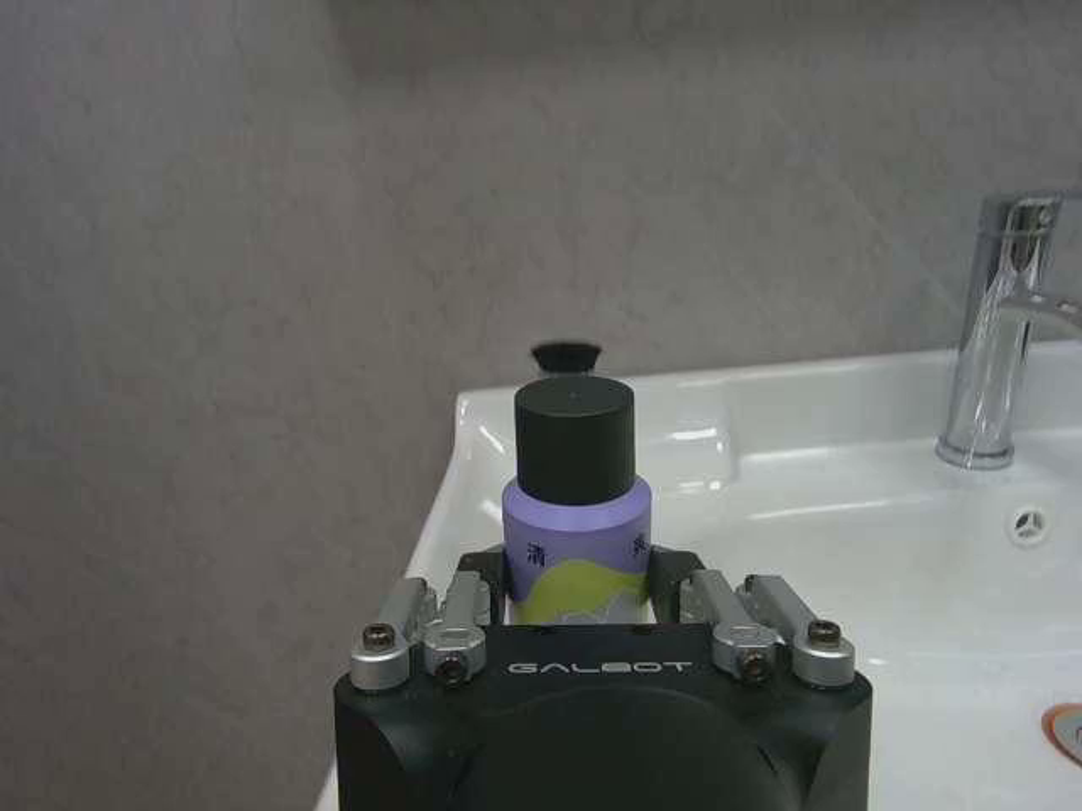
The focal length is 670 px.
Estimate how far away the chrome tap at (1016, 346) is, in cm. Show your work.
Actual span ~ 19.4 cm
Edges: (994, 468), (1046, 192)
Span in the image = sqrt((1046 - 994)**2 + (468 - 192)**2) = 281 px
Depth = focal length * actual span / span in the image = 670 * 19.4 / 281 = 46.3 cm
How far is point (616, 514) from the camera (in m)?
0.202
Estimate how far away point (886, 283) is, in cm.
53.3
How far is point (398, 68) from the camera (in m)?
0.483
